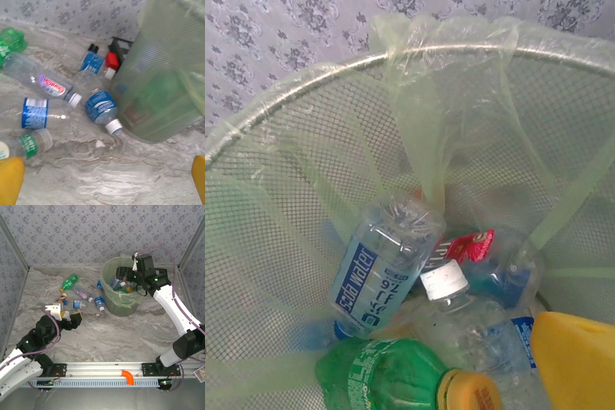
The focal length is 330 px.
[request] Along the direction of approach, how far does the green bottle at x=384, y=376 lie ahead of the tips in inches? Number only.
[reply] 3.0
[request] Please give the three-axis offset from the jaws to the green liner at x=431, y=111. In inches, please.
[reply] right by 1.4; up by 1.6; forward by 4.6
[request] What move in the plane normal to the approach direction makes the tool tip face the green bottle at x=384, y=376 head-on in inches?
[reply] right by 0.5; down by 4.6
